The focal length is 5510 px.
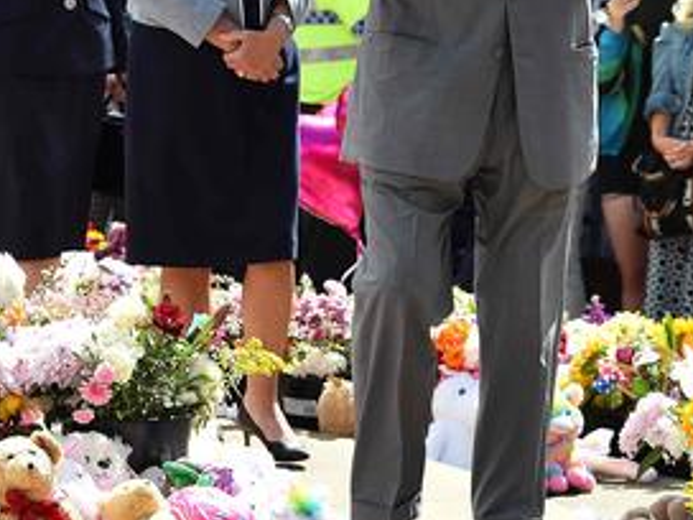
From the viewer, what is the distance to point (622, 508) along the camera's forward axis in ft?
46.8

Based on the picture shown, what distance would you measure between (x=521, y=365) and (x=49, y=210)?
13.2 feet

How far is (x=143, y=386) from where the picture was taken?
13487mm

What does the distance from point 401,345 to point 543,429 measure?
0.45 meters

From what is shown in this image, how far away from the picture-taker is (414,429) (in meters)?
12.2

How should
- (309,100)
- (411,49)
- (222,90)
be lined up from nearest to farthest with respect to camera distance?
(411,49)
(222,90)
(309,100)

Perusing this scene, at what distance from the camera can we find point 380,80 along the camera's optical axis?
12.0m

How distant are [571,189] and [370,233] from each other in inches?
17.9

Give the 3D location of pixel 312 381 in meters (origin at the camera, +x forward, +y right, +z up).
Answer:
(16.51, -0.10, -0.36)

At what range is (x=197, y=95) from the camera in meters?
14.4

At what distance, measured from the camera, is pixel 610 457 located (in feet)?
50.1

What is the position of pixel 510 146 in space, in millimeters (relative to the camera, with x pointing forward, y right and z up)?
(12019, 358, 247)

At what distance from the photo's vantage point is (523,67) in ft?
39.0

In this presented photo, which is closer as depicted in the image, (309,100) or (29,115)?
(29,115)

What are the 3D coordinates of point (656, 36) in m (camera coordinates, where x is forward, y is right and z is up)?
(21.16, 1.19, 0.86)

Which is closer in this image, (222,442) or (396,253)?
(396,253)

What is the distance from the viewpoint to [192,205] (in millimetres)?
14484

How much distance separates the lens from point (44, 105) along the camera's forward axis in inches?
622

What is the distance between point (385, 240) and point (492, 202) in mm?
281

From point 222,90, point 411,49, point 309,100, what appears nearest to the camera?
point 411,49

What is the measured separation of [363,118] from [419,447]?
74 centimetres

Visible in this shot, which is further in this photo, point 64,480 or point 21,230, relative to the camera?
point 21,230

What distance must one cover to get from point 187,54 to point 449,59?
2616mm
